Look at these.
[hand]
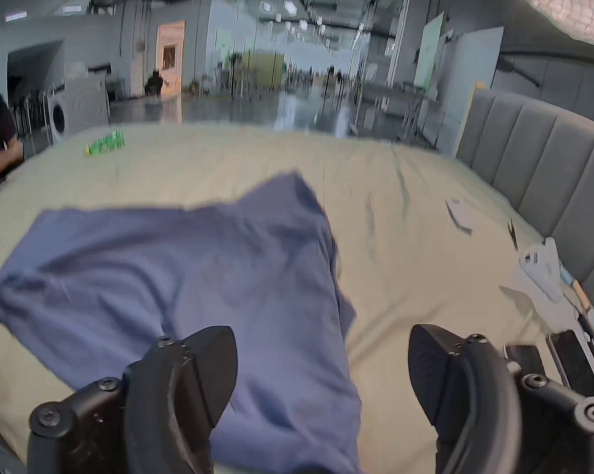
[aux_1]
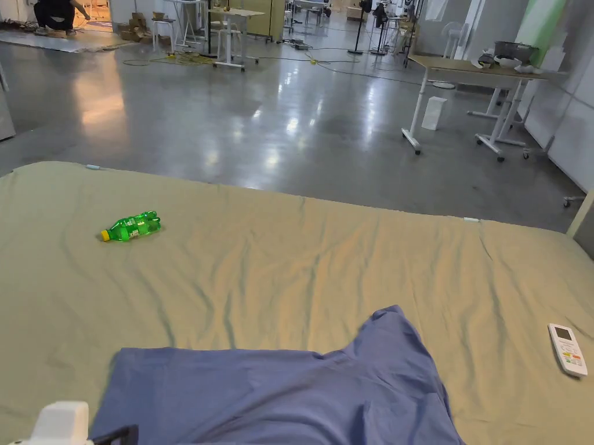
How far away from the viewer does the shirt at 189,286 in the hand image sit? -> 274 millimetres
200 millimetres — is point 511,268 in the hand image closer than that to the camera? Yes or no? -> no
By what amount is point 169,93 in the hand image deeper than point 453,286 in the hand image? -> 5231 millimetres
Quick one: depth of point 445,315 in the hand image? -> 270 millimetres
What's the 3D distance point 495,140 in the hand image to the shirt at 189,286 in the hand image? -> 974 millimetres
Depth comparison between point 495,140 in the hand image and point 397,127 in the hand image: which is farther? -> point 397,127 in the hand image
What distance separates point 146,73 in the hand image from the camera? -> 5164 millimetres
